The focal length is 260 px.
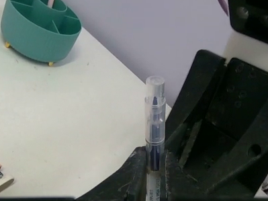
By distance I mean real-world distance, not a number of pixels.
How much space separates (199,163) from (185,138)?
3.1 cm

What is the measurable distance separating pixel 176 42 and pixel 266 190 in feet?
1.73

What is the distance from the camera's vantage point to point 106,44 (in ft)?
2.78

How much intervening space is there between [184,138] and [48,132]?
363 millimetres

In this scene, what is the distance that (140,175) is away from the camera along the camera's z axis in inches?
3.98

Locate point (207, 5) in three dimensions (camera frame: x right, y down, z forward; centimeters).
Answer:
(18.8, -24.0, 67.6)

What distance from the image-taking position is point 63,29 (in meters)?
0.62

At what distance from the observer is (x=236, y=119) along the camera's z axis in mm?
182

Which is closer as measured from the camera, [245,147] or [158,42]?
[245,147]

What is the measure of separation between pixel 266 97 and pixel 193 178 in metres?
0.09

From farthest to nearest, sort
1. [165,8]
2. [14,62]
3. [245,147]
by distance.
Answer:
1. [165,8]
2. [14,62]
3. [245,147]

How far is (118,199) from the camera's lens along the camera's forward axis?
7.7cm

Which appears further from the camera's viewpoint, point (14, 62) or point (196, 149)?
point (14, 62)

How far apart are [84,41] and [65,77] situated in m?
0.18

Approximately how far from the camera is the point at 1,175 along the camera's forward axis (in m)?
0.38

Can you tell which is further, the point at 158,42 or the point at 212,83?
the point at 158,42

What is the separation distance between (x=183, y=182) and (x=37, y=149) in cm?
41.0

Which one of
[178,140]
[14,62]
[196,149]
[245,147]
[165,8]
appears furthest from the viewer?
[165,8]

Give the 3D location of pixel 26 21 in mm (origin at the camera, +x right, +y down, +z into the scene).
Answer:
(-197, -144, 529)

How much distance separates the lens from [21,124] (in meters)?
0.47

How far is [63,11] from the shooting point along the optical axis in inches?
22.84

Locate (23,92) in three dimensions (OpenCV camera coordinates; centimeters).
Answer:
(-20.7, -1.4, 53.0)

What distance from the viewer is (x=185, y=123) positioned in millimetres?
180
